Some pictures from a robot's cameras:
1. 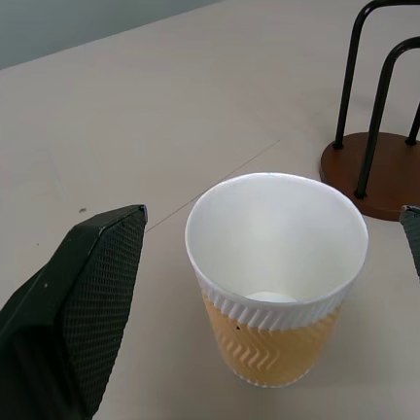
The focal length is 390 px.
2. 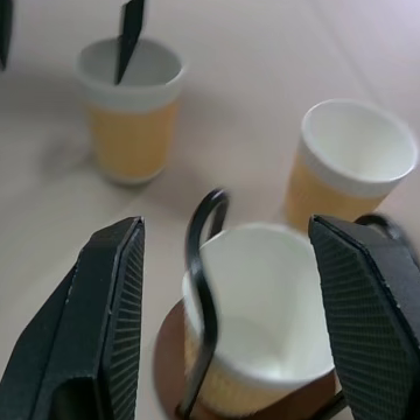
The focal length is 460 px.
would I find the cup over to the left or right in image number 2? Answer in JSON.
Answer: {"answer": "left"}
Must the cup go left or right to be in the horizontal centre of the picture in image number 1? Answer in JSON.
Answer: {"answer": "left"}
